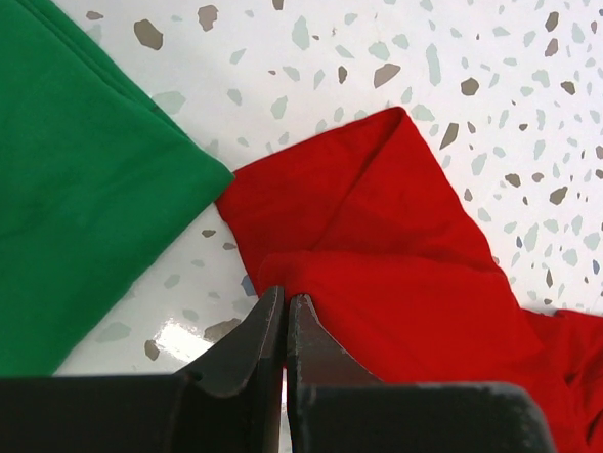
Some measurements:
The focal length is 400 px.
The spot at pixel x=493, y=368 and the spot at pixel x=355, y=54: which one is nearer to the camera?
The spot at pixel x=355, y=54
How much greater is the camera distance to the spot at pixel x=574, y=451 than to the spot at pixel x=363, y=46? No need to be exact.
About 9 cm
Which sits in front relative to the camera, the spot at pixel x=287, y=324 or the spot at pixel x=380, y=168?
The spot at pixel x=287, y=324
What's the distance to the spot at pixel x=525, y=168 from the camera position? No need to be exact.
About 35 cm
dist the spot at pixel x=380, y=168 to the spot at pixel x=363, y=46? No need to be exact.
About 9 cm
